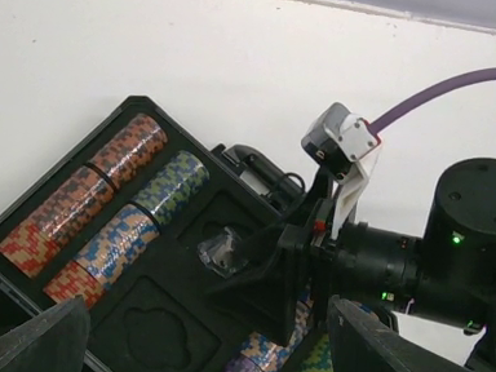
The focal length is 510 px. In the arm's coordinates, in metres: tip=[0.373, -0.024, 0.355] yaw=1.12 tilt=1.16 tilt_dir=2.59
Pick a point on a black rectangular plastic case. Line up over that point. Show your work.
Black rectangular plastic case: pixel (163, 344)
Spot straight below the gripper: (139, 364)
Gap right in the picture ≈ 0.020 m
Gap up in the picture ≈ 0.018 m
Picture right, in the arm's axes = (cos(yaw), sin(yaw)) = (cos(1.12), sin(1.12)) = (0.436, 0.900)
Picture up, in the arm's axes = (-sin(yaw), cos(yaw)) = (-0.900, 0.436)
Move = gap right * picture right + gap up * picture up = 0.020 * (0.436, 0.900) + 0.018 * (-0.900, 0.436) = (-0.007, 0.026) m
Goal = tip + move = (0.373, -0.024) + (-0.007, 0.026) = (0.366, 0.002) m
Distance to move = sqrt((-0.007)^2 + 0.026^2) = 0.027 m
Lined up before moving (within 0.02 m)? 0.027 >= 0.02, so no
